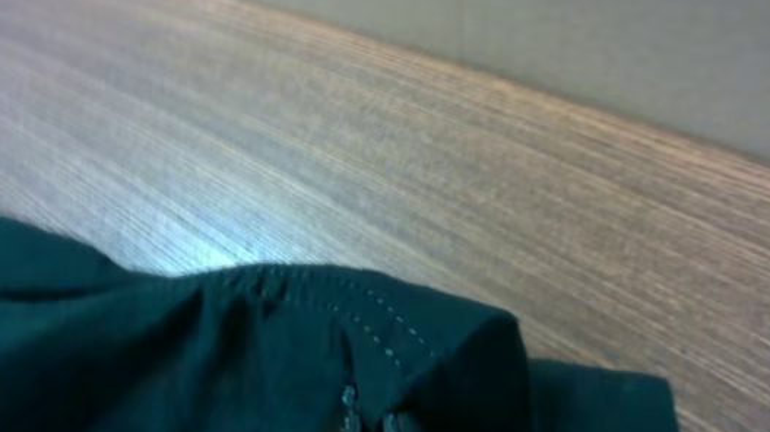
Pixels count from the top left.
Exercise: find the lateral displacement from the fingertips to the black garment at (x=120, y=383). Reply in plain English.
Lining my fingers up with the black garment at (x=120, y=383) takes a sideways move of 9 centimetres left.
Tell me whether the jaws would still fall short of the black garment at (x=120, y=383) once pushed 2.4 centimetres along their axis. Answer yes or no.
Yes.
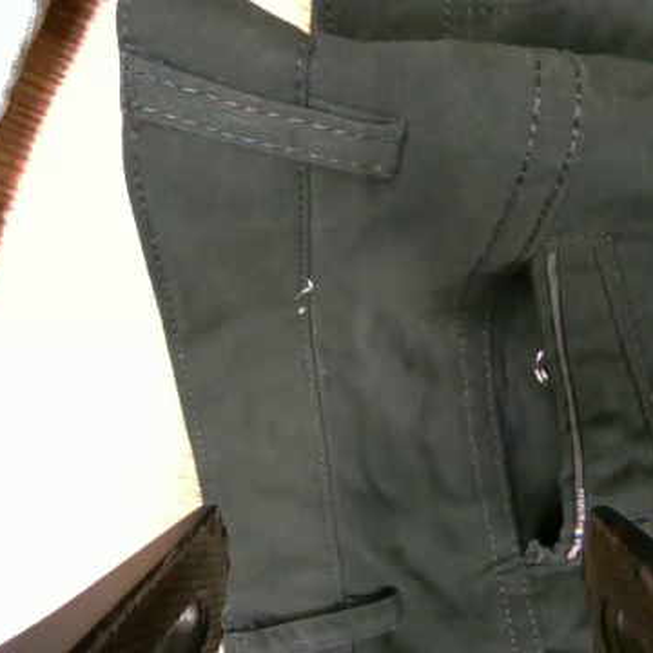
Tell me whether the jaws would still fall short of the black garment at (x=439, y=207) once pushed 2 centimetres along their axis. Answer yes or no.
Yes.
